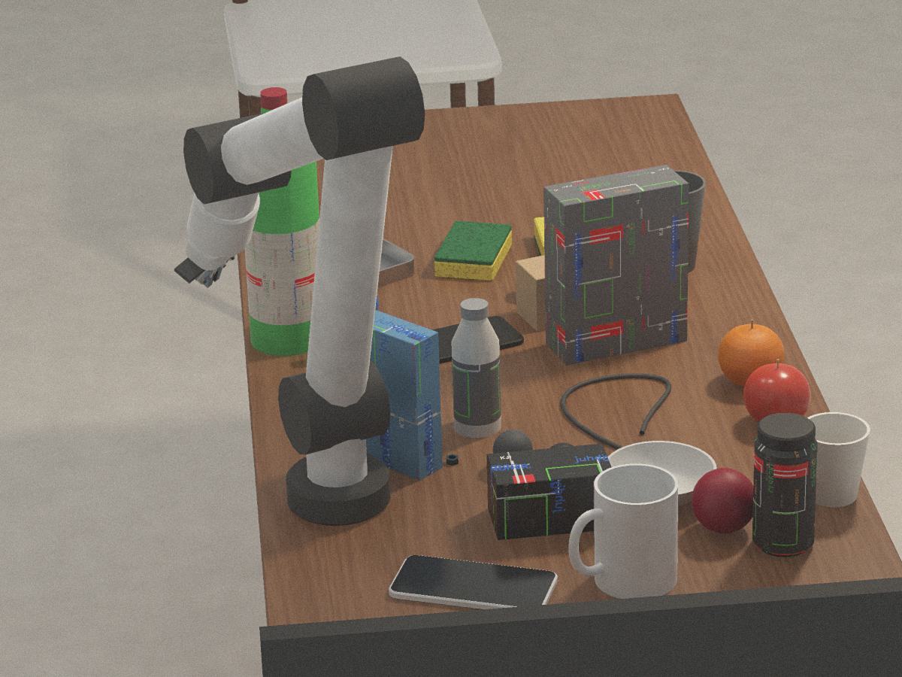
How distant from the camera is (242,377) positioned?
15.272 ft

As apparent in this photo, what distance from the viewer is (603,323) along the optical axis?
323.4cm

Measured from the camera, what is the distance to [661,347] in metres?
3.27

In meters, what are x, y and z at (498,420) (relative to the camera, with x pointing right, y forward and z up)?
(0.052, 3.095, -0.089)

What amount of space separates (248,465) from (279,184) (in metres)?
1.43

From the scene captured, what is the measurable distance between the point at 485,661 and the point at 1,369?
268.9 centimetres

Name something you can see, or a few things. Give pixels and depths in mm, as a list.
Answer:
- box (543, 489): 2868 mm
- ball (723, 500): 2848 mm

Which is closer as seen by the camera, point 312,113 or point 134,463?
point 312,113

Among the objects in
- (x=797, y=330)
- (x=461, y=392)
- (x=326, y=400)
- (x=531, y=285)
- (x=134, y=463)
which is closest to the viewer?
(x=326, y=400)

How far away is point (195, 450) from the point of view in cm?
443.5

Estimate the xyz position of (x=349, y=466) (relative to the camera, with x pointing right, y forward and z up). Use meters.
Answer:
(-0.105, 2.918, -0.132)

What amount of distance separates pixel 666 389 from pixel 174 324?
5.982 feet

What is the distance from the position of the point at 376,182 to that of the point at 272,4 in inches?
89.99

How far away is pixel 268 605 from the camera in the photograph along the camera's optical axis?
109.73 inches

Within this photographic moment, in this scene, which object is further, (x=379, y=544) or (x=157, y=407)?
(x=157, y=407)

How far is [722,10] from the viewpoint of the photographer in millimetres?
6189

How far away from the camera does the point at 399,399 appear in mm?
2979

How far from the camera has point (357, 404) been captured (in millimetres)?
2885
